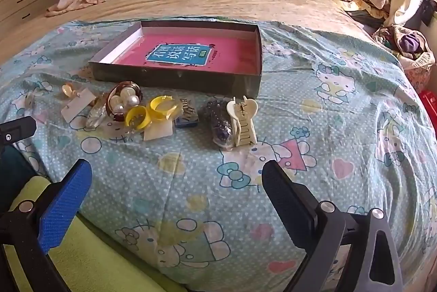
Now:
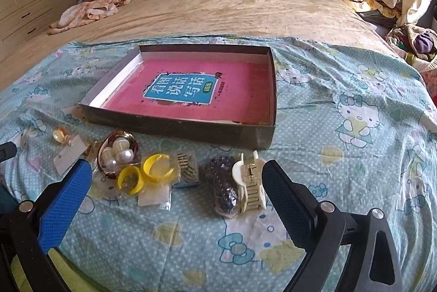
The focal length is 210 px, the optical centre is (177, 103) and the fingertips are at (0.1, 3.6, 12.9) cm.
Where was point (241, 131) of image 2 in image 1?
[232, 83]
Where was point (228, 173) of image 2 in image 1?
[223, 110]
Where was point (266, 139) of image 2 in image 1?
[253, 88]
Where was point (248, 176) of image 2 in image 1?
[240, 111]
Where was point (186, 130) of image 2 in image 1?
[184, 82]
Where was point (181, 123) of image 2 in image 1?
[181, 75]
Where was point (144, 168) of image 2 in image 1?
[150, 105]
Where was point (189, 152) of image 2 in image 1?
[188, 97]
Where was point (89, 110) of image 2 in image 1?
[96, 68]
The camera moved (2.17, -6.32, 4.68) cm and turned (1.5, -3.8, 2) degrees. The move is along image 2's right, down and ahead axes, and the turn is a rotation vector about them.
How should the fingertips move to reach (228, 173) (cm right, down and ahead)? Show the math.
Match in image 1: (223, 110)
Lens distortion: too large to triangulate
Depth ≈ 21.7 cm
Right of the camera ≈ 5.7 cm
Down from the camera ≈ 7.7 cm
Offset = (right, down, depth) - fingertips = (5.7, 7.7, 21.7) - (0.1, 3.6, 12.9) = (5.6, 4.1, 8.8) cm
If I closed now, would that point be between the fingertips? no
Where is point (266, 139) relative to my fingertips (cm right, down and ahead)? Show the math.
Match in image 1: (253, 88)
Lens distortion: too large to triangulate
Depth ≈ 23.8 cm
Right of the camera ≈ 10.9 cm
Down from the camera ≈ 4.3 cm
Offset = (right, down, depth) - fingertips = (10.9, 4.3, 23.8) - (0.1, 3.6, 12.9) = (10.8, 0.7, 10.9) cm
If I closed now, would that point be between the fingertips? no
